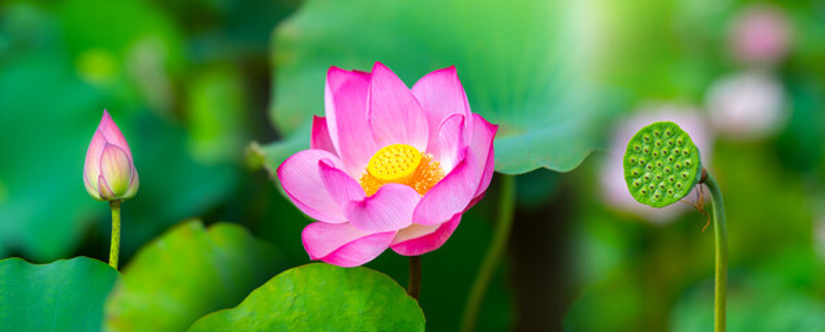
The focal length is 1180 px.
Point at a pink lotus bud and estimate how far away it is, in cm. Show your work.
Position in the image: (109, 163)
Edges: (104, 109), (114, 199)
Span in pixels = √((114 - 104)² + (199 - 109)²) = 91 px
Physical span ≈ 8.7 cm
Depth = focal length · physical span / span in pixels = 1180 · 8.7 / 91 = 112.8 cm
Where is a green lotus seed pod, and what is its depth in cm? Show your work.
Position in the image: (661, 165)
Edges: (654, 206), (669, 122)
Span in pixels = √((669 - 654)² + (206 - 122)²) = 85 px
Physical span ≈ 7.6 cm
Depth = focal length · physical span / span in pixels = 1180 · 7.6 / 85 = 105.5 cm
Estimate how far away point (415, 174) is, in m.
1.17
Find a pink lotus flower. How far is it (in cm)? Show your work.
Position in the image: (389, 165)
Edges: (303, 237), (466, 101)
Span in pixels = √((466 - 303)² + (237 - 101)²) = 212 px
Physical span ≈ 20.6 cm
Depth = focal length · physical span / span in pixels = 1180 · 20.6 / 212 = 114.7 cm
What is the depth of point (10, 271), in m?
1.16
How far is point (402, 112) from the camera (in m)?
1.19
